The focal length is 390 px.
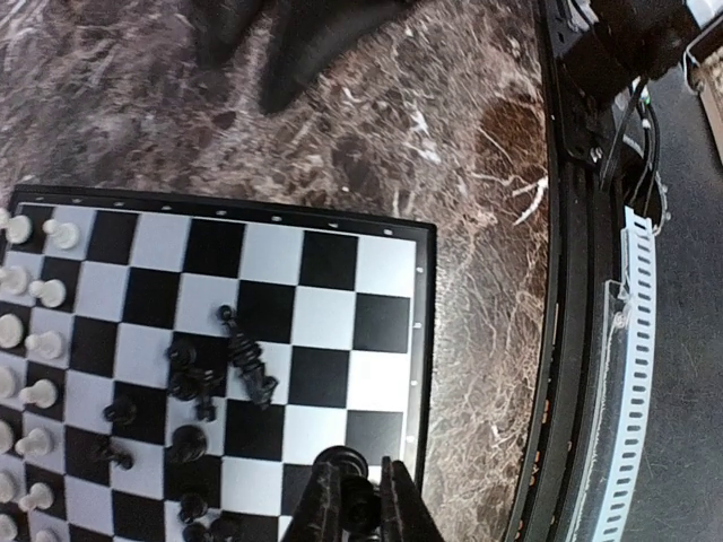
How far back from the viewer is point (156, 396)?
0.180 meters

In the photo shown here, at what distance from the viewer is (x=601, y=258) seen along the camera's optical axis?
0.264m

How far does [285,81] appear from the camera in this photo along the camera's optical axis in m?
0.106

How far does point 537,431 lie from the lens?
0.226 m

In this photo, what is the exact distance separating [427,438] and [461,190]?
0.529ft

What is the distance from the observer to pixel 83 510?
0.155 meters

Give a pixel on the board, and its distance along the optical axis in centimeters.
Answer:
(328, 316), 20.5 centimeters

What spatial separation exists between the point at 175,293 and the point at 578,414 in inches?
10.87

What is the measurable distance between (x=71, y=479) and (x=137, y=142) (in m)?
0.216

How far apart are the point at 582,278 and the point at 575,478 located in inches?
5.88

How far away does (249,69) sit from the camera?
0.818ft

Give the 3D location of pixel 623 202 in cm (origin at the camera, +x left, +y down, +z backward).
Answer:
(-24.1, -6.2, -28.3)

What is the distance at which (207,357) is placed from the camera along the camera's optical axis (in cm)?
18.9

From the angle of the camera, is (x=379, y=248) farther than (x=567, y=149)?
No

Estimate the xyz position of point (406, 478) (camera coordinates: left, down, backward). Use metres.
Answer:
(-0.012, 0.046, -0.078)

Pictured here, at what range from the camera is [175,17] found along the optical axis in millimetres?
251

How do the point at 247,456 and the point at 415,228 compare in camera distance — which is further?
the point at 415,228
